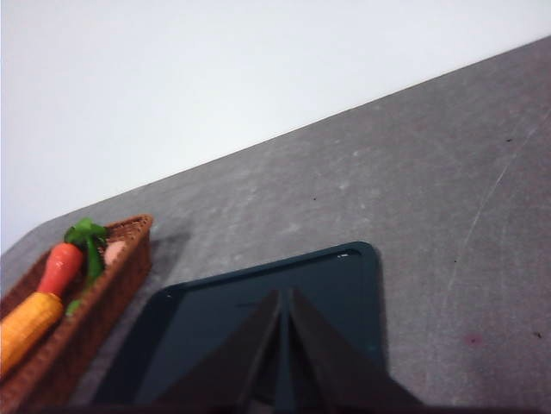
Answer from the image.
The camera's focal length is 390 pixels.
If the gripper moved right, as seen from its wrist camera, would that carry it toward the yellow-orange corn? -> no
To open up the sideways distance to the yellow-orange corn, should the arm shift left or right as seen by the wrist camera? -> right
